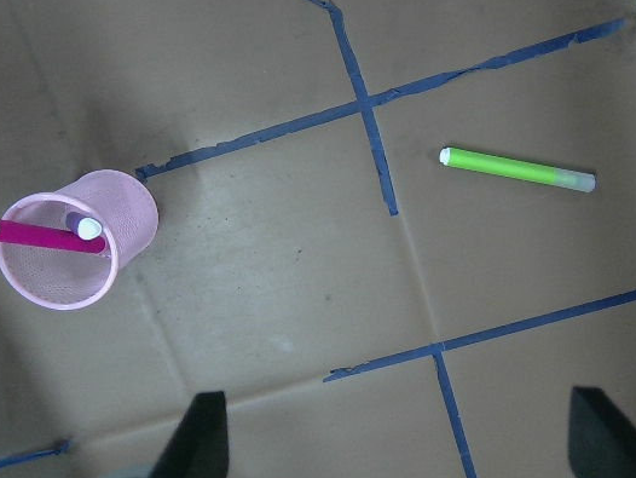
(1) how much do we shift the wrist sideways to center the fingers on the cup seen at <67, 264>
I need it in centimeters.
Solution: Estimate: 24.9 centimeters to the left.
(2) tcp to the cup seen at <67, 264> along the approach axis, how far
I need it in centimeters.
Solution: Approximately 30.2 centimeters.
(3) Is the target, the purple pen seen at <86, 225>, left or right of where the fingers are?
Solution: Pretty sure it's left.
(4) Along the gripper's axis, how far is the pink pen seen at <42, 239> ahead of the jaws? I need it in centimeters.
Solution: About 25.5 centimeters, forward only.
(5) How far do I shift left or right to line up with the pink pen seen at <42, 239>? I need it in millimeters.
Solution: 242 millimeters to the left, approximately.
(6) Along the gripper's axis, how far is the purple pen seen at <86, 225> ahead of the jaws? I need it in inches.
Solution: About 9.0 inches along the axis.
